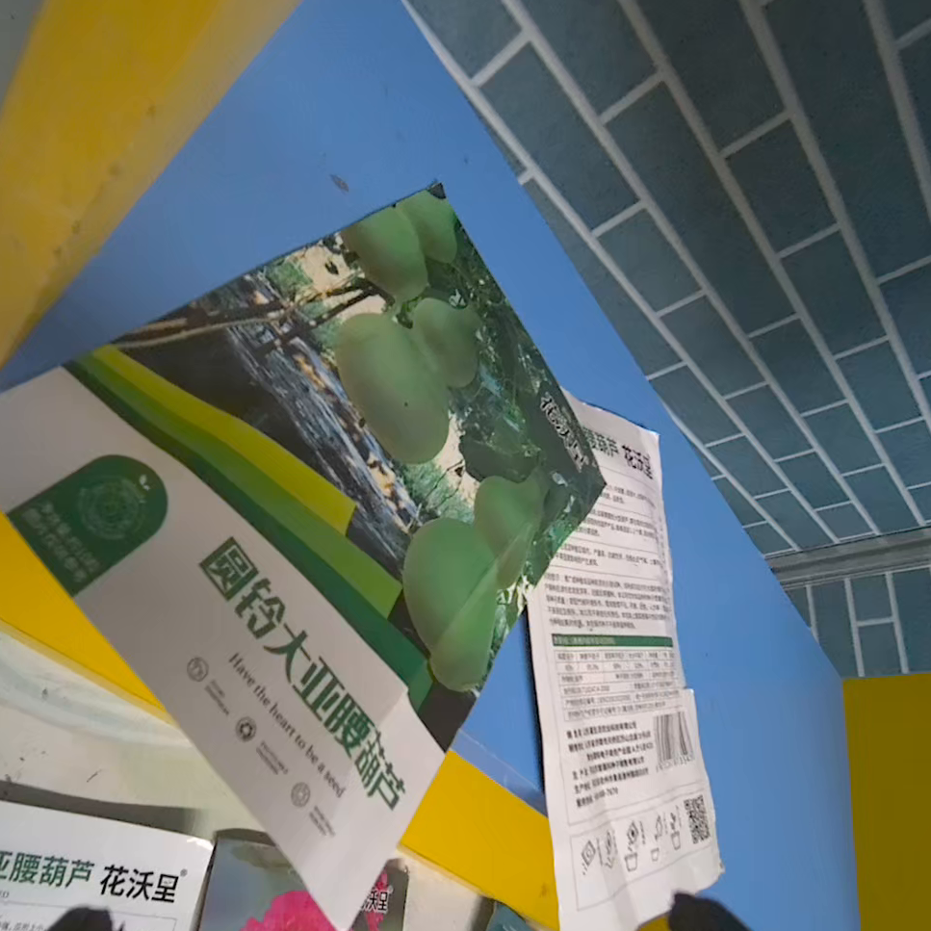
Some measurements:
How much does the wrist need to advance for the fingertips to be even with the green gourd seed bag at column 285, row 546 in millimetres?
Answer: 59 mm.
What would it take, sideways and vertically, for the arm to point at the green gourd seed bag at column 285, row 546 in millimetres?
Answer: 22 mm left / 27 mm up.
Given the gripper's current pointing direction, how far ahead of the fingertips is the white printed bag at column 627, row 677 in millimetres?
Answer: 126 mm.
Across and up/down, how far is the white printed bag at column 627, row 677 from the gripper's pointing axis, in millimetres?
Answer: 86 mm right / 57 mm down.
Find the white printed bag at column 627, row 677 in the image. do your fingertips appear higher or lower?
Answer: Lower.
